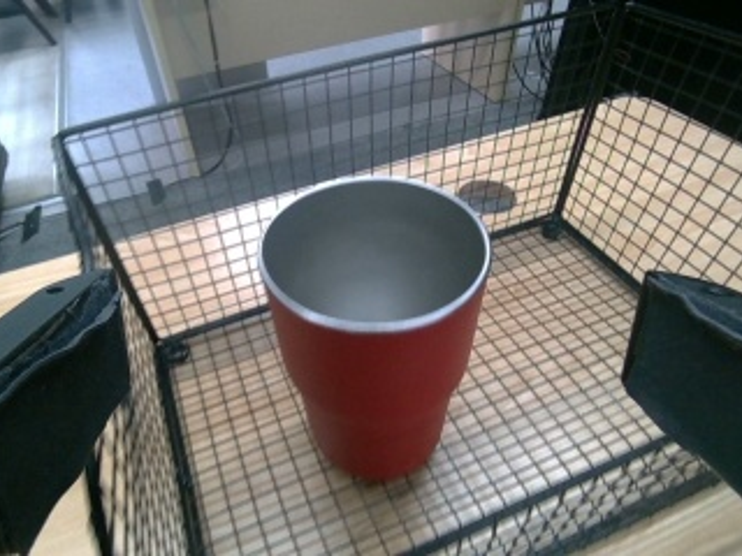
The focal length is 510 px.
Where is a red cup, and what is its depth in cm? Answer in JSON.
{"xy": [374, 249], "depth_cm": 23.3}
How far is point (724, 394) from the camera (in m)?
0.067
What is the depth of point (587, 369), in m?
0.305
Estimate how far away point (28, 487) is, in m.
0.062
